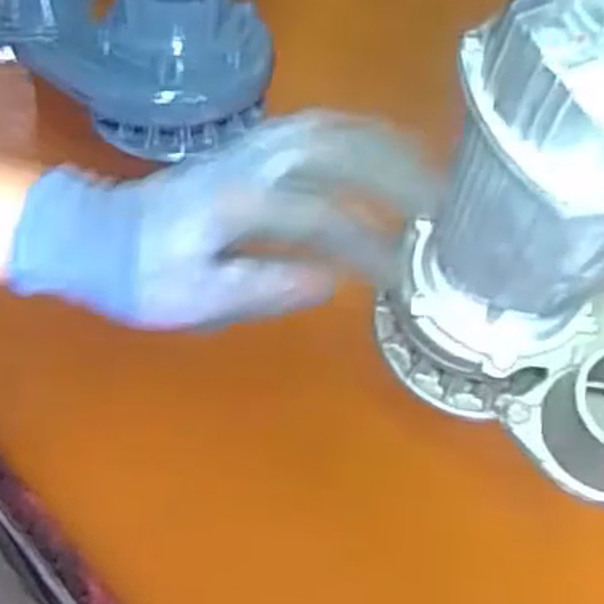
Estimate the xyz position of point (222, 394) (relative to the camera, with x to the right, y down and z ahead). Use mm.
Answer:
(-116, 132, 1382)

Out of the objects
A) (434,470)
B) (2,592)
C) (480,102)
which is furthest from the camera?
(2,592)

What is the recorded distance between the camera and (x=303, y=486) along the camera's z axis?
1303mm

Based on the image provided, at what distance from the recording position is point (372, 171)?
44.1cm

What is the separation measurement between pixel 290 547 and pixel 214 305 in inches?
34.72

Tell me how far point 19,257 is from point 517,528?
3.050ft

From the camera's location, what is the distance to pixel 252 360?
4.584 feet

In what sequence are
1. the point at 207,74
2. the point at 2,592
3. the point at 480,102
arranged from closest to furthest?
the point at 480,102, the point at 207,74, the point at 2,592

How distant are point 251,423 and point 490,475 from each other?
0.323 metres

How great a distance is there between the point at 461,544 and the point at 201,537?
33.2cm

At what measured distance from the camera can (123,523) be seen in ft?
4.281

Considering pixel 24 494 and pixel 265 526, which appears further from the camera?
pixel 265 526

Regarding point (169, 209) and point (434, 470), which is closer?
point (169, 209)

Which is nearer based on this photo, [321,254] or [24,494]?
[321,254]

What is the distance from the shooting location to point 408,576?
1.221 m

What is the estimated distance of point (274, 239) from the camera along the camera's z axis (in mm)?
432

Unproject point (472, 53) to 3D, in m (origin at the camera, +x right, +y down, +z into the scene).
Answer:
(0.090, -0.133, 0.518)

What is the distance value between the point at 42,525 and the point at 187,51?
1.958 ft

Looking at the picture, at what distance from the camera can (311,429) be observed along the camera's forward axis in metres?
1.342

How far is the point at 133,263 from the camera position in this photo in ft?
1.419

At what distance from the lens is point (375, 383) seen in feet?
4.450

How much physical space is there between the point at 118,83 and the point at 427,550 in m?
0.739

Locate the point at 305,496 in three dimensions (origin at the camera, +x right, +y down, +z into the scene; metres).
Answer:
(0.001, 0.255, 1.298)
